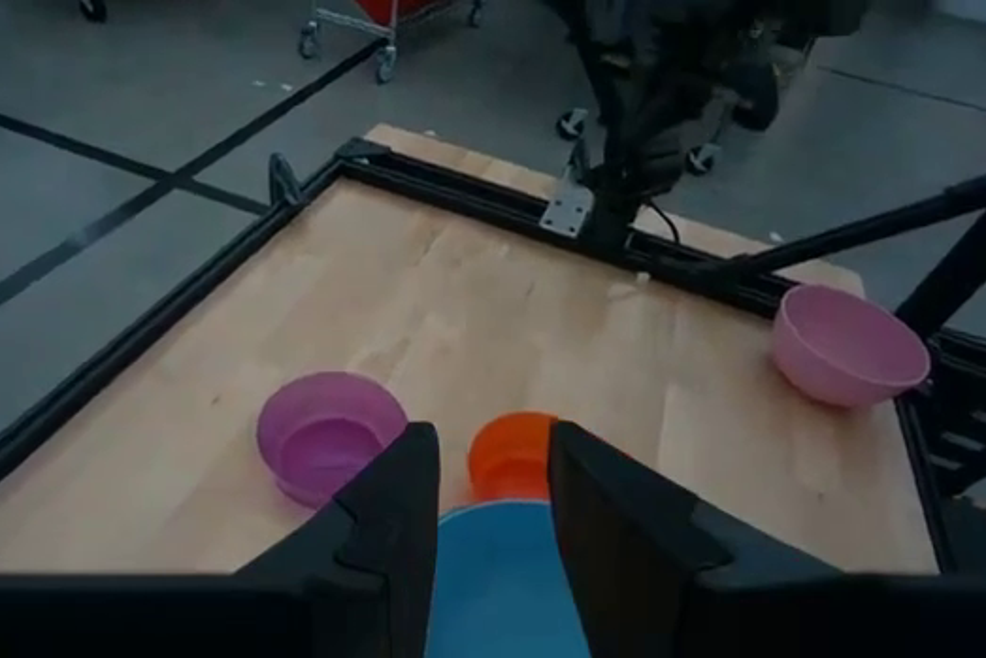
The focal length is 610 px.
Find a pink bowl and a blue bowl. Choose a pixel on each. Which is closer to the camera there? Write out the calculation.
Pink bowl: pixel (330, 421), depth ≈ 52.7 cm
Blue bowl: pixel (506, 632), depth ≈ 39.3 cm
Comparison: 39.3 < 52.7
Closer to the camera: blue bowl
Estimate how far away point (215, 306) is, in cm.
61.7
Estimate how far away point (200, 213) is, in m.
1.934
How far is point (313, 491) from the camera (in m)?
0.471
